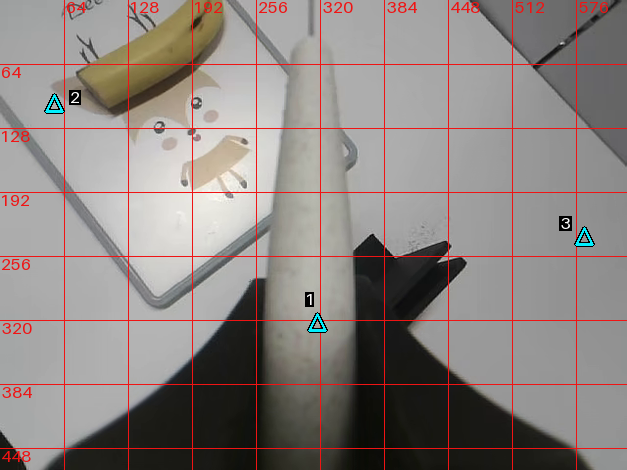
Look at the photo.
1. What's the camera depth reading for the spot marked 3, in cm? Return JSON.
{"answer_cm": 47}
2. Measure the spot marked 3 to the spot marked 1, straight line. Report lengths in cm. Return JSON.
{"answer_cm": 46}
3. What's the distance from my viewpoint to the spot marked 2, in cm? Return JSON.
{"answer_cm": 41}
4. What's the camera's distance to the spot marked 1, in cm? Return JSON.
{"answer_cm": 9}
